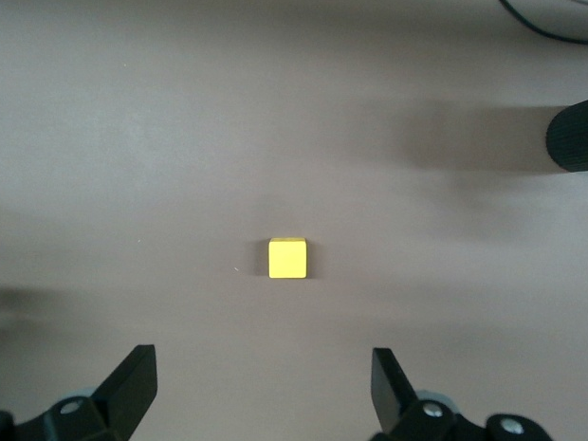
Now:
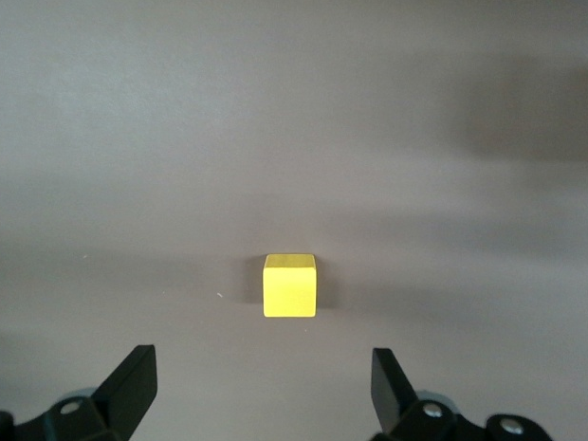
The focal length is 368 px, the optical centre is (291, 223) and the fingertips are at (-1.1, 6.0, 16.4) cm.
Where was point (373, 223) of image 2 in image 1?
[348, 214]
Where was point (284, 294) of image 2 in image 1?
[283, 261]
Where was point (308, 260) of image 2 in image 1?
[301, 239]
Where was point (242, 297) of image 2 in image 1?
[252, 270]
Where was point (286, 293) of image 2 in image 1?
[284, 260]
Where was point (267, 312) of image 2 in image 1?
[271, 274]
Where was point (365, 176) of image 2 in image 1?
[341, 182]
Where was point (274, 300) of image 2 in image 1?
[276, 265]
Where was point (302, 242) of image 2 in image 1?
[296, 229]
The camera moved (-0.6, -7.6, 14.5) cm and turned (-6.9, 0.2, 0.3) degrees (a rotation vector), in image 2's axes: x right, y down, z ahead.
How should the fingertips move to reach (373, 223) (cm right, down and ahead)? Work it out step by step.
Match in image 1: (348, 214)
Lens distortion: small
Without the rotation = (348, 214) rotated by (6.9, -0.2, -0.3) degrees = (347, 169)
Disparity in y = 169 - 223 = -54 px
Pixels from centre = 169 - 223 = -54 px
Depth = (focal length × move down - pixels from centre × move ahead) / disparity = (368 × (-7.6) - (-54) × 14.5) / (-54) = (-2796.8 - (-783)) / (-54) = -2013.8 / (-54) = 37.3 cm
Right of the camera = (x - centre x) × depth / focal length = (373 - 291) × 37.3 / 368 = 8.3 cm
Down from the camera = (y - centre y) × depth / focal length = (223 - 223) × 37.3 / 368 = 0.0 cm
From the fingertips = (right, down, depth) - fingertips = (8.3, 0.0, 37.3) - (-1.1, 6.0, 16.4) = (9.4, -6.0, 20.9) cm
Between the fingers? no
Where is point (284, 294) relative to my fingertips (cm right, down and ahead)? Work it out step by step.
Match in image 1: (283, 261)
Lens distortion: small
Without the rotation = (283, 261) rotated by (6.9, -0.2, -0.3) degrees = (282, 217)
Disparity in y = 217 - 294 = -77 px
Pixels from centre = 217 - 223 = -6 px
Depth = (focal length × move down - pixels from centre × move ahead) / disparity = (368 × (-7.6) - (-6) × 14.5) / (-77) = (-2796.8 - (-87)) / (-77) = -2709.8 / (-77) = 35.2 cm
Right of the camera = (x - centre x) × depth / focal length = (284 - 291) × 35.2 / 368 = -0.7 cm
Down from the camera = (y - centre y) × depth / focal length = (294 - 223) × 35.2 / 368 = 6.8 cm
From the fingertips = (right, down, depth) - fingertips = (-0.7, 6.8, 35.2) - (-1.1, 6.0, 16.4) = (0.4, 0.8, 18.8) cm
Between the fingers? no
